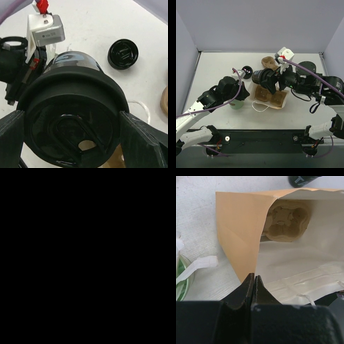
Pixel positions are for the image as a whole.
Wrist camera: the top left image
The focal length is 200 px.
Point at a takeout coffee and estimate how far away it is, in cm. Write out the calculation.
Position in the image: (73, 72)
Endpoints: (35, 80), (113, 152)
Span in pixels = √((113 − 35)² + (152 − 80)²) = 106 px
Real span ≈ 7.6 cm
Distance from the camera = focal length × real span ÷ span in pixels = 200 × 7.6 ÷ 106 = 14.3 cm
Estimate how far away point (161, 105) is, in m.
0.589
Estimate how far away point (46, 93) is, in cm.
13.3
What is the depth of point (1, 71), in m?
0.292
